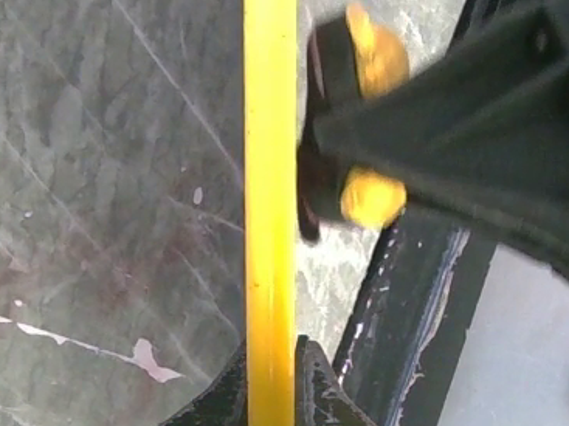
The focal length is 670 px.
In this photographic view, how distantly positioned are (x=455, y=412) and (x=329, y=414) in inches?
17.19

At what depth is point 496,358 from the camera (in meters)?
0.530

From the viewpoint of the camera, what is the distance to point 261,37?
9.2 centimetres

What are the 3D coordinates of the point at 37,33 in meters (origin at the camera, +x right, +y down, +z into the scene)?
(-0.097, -0.070, 0.275)

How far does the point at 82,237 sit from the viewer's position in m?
0.292

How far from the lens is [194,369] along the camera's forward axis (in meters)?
0.337

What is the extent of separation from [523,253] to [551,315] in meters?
0.421

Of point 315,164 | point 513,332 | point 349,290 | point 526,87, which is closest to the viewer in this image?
point 526,87

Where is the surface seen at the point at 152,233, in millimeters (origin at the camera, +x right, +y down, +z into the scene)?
(-61, 10, 315)

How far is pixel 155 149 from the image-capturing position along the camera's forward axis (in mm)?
313

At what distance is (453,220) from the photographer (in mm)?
214

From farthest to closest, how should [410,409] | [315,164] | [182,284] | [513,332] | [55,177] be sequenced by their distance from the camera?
[513,332] → [410,409] → [182,284] → [55,177] → [315,164]

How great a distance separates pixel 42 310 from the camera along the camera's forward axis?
28.3cm

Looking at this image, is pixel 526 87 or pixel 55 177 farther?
pixel 55 177

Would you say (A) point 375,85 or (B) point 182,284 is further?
(B) point 182,284

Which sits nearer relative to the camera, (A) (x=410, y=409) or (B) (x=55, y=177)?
(B) (x=55, y=177)

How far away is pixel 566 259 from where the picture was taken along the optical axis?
192 millimetres

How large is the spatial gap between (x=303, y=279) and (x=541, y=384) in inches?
12.92

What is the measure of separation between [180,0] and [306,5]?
0.257 ft

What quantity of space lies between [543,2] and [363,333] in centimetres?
26.8

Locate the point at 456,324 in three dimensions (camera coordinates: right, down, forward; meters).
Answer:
(0.127, 0.083, 0.483)

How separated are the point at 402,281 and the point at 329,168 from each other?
24.7cm

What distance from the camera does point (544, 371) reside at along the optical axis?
0.590 meters
